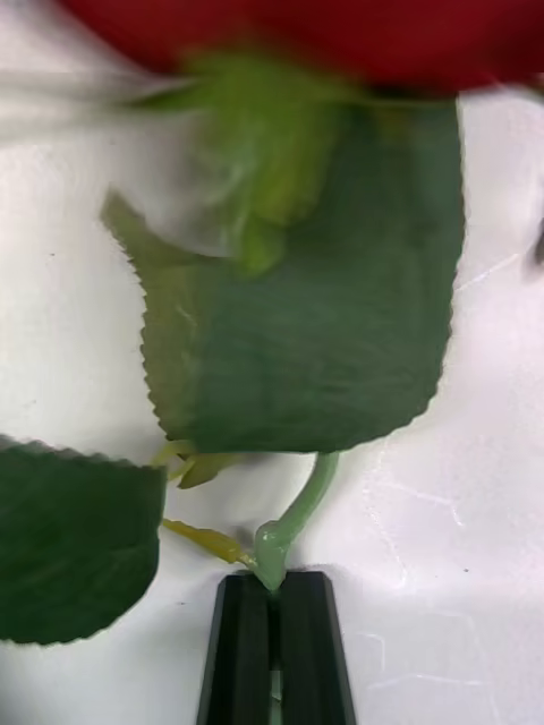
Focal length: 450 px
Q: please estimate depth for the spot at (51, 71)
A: About 7.8 centimeters.
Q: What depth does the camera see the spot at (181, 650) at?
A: Approximately 10.1 centimeters.
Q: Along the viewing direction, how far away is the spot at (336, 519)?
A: Around 9.6 centimeters.
